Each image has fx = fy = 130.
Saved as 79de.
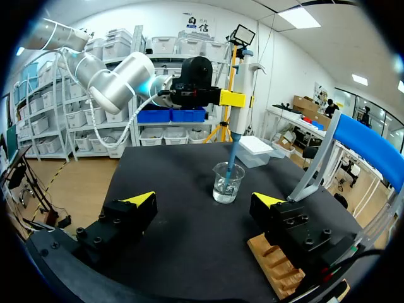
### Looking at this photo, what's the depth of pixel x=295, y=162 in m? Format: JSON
{"value_m": 2.02}

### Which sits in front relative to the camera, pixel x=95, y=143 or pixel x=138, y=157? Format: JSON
{"value": "pixel x=138, y=157"}

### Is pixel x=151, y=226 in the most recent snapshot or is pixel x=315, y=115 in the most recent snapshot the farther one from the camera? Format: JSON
{"value": "pixel x=315, y=115 in the most recent snapshot"}

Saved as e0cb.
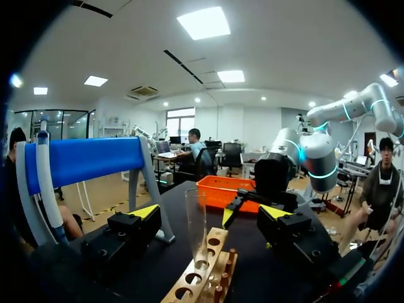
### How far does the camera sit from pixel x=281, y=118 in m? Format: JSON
{"value_m": 4.61}

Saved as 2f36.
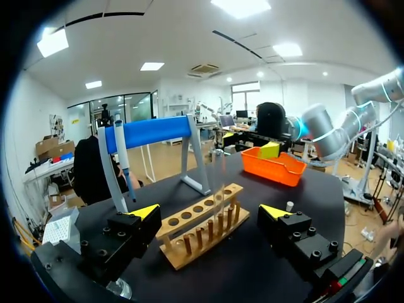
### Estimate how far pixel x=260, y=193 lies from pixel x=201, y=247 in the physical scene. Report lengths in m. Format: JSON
{"value_m": 0.29}

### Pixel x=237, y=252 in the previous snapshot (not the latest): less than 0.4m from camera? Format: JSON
{"value": true}

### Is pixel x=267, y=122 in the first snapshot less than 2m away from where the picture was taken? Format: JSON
{"value": false}

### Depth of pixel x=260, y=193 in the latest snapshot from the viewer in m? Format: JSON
{"value_m": 0.44}

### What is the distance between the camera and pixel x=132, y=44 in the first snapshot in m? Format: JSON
{"value_m": 1.02}

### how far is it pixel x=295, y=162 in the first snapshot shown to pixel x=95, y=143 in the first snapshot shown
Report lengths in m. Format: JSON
{"value_m": 3.25}

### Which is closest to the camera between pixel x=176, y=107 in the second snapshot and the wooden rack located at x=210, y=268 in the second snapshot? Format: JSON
{"value": "wooden rack located at x=210, y=268 in the second snapshot"}

